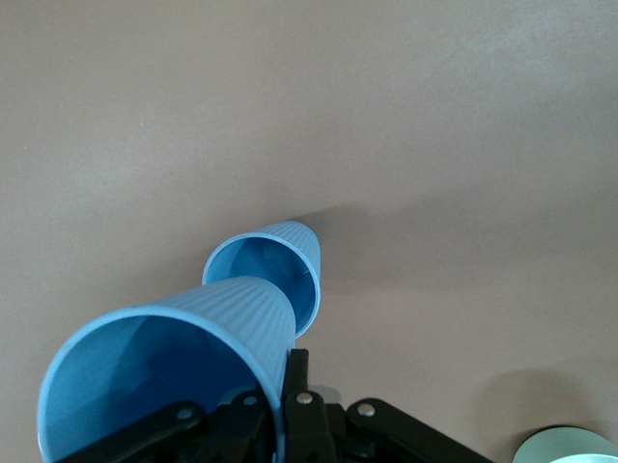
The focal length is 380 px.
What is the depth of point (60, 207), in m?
0.390
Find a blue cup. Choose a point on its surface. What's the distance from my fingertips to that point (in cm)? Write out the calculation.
Where the fingertips would meet: pixel (286, 368), depth ≈ 16.4 cm
Blue cup: pixel (203, 344), depth ≈ 21.0 cm
Forward = object depth - fingertip depth = 21.0 - 16.4 = 4.6 cm
Right of the fingertips ≈ -5.0 cm
Down from the fingertips ≈ 0.3 cm
Total distance = √(forward² + right² + down²) = √(4.6² + (-5.0)² + 0.3²) = 6.8 cm
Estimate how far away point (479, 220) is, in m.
0.325
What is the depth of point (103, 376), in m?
0.150
